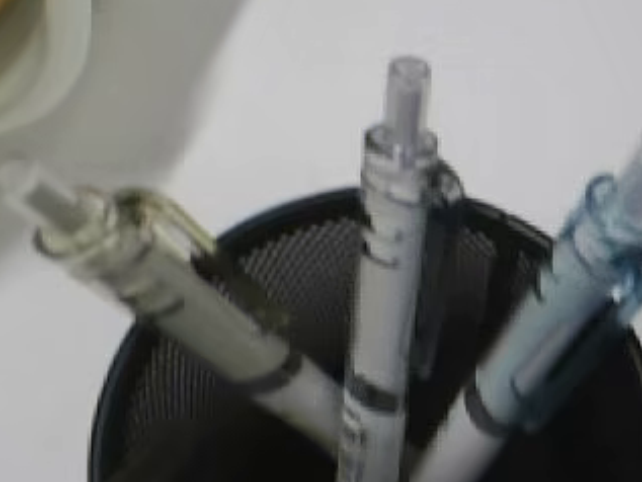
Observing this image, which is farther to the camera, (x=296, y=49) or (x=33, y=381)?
(x=296, y=49)

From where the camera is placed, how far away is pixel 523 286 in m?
0.158

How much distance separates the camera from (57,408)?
256mm

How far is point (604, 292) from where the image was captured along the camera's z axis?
13.2 cm

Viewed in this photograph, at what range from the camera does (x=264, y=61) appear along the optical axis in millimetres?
282

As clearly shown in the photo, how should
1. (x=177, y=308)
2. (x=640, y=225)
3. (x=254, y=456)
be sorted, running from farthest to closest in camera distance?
(x=254, y=456), (x=177, y=308), (x=640, y=225)

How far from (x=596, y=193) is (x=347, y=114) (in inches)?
5.97

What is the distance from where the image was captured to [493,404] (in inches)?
6.19

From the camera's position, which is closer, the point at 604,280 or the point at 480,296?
the point at 604,280

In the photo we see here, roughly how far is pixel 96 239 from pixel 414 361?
60mm

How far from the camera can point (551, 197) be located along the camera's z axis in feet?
0.836

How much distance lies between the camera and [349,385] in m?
0.170

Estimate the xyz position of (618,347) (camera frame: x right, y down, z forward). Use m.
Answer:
(0.045, 0.016, 0.145)

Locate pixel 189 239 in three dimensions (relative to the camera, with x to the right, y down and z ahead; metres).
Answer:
(-0.019, 0.000, 0.151)

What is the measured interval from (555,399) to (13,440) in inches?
5.99

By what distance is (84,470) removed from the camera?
0.249 m

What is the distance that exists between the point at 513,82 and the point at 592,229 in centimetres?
14.9

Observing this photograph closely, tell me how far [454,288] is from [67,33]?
0.117 meters

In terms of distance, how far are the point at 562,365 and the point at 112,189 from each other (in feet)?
0.526

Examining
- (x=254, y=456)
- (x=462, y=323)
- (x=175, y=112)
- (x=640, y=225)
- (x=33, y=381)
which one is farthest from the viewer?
(x=175, y=112)

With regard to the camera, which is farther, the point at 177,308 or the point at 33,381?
the point at 33,381

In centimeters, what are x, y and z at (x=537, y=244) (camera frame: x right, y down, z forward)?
(3.3, 0.0, 14.9)

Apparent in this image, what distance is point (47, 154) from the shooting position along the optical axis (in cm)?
28.1
